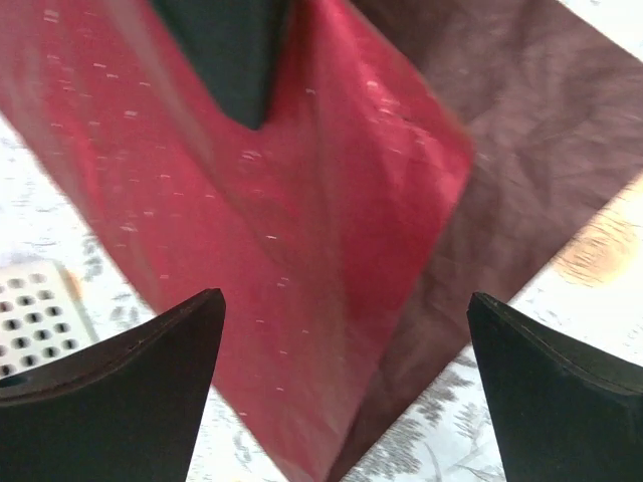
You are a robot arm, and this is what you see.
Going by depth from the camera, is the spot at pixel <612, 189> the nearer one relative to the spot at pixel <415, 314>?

Yes.

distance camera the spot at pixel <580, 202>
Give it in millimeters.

199 millimeters.

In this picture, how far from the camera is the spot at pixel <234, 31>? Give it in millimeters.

98 millimeters.

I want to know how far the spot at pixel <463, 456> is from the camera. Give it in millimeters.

252 millimeters.

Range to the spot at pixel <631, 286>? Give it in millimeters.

195 millimeters.

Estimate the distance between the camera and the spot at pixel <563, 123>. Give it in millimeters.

195 millimeters.

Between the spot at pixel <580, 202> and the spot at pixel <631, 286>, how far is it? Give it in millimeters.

47 millimeters.

